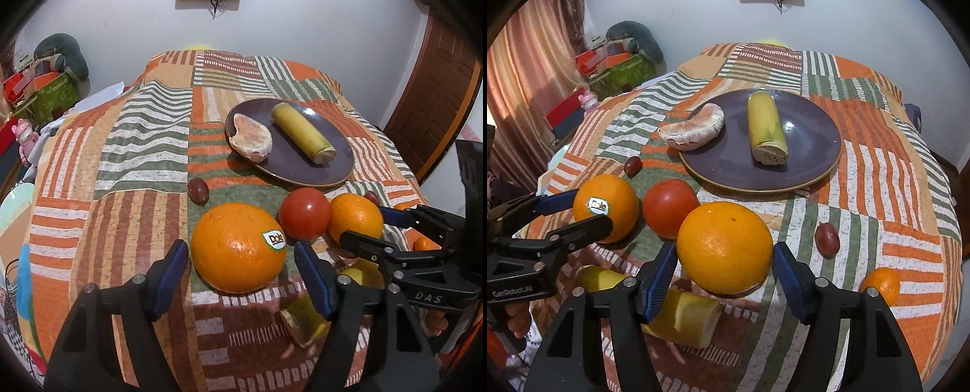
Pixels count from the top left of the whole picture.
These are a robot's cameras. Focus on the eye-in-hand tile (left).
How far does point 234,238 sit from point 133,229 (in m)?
0.097

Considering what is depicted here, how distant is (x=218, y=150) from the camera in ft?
0.714

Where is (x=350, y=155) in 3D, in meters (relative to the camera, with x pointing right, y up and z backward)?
(0.163, 0.058, -0.241)

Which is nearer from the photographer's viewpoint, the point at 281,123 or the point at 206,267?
the point at 206,267

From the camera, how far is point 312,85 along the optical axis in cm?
45.6

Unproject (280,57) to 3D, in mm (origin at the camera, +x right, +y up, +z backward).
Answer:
(287, 1028, -1092)

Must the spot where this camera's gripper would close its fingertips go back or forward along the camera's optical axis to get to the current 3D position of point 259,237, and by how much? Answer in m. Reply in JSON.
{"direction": "back", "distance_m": 0.026}

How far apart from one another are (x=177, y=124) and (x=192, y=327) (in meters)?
0.234

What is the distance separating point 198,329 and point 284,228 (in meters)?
0.107

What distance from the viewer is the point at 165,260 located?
0.088 meters

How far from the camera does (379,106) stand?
1.507m

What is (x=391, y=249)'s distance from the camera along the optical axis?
0.310 ft

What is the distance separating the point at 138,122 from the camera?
8.39 inches

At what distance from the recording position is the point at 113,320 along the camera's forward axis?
0.091 meters

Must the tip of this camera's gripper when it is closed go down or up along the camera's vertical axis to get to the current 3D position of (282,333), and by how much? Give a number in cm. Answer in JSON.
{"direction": "down", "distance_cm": 6.7}

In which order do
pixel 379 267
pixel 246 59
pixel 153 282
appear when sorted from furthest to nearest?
pixel 246 59
pixel 379 267
pixel 153 282

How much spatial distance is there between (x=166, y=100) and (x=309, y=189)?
0.288 m

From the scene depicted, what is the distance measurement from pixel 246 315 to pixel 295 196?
0.338 feet

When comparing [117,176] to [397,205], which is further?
[397,205]

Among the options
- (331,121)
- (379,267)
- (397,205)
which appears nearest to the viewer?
(379,267)

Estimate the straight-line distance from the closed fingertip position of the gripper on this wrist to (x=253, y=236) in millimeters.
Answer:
29

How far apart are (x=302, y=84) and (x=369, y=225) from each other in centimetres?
49.6

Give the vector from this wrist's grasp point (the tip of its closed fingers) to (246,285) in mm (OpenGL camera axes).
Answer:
(2, -20, 28)

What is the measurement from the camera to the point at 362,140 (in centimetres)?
30.5

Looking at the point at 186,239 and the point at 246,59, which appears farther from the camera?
the point at 246,59

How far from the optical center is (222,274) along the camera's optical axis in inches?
3.93

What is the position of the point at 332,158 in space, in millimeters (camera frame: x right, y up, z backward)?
(119, 48, -221)
